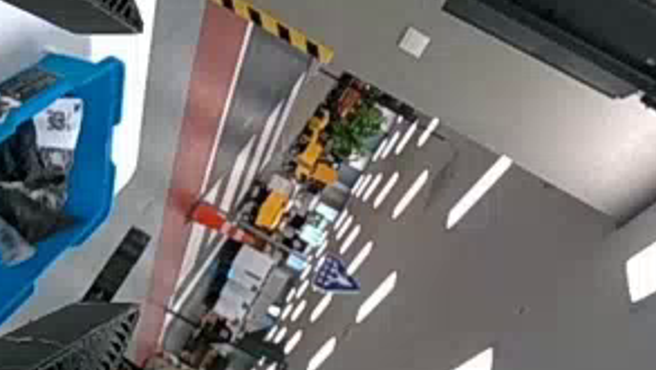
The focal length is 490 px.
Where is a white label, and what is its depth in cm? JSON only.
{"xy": [57, 119], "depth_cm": 55.9}
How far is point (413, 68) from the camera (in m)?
2.596
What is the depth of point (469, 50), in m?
2.417
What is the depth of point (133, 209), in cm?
358.5
